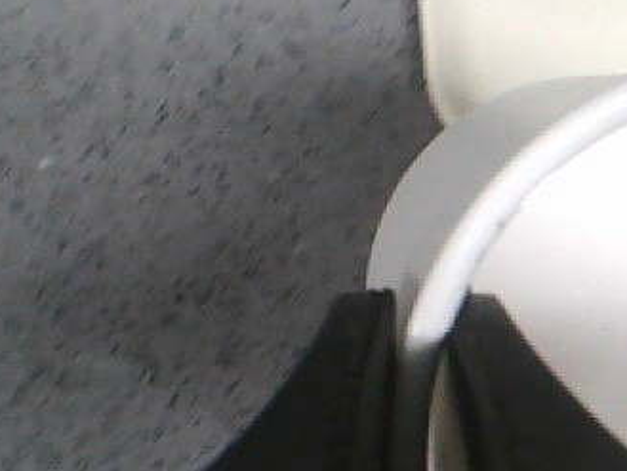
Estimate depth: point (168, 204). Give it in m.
Looks like 0.274 metres.
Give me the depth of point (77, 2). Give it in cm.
Roughly 27.6 centimetres.
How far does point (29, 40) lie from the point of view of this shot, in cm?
Its depth is about 27.3 centimetres.
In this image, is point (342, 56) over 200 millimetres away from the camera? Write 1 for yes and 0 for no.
1
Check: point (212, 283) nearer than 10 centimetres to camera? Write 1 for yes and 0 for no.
0
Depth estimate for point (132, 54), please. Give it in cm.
27.7 centimetres, roughly.
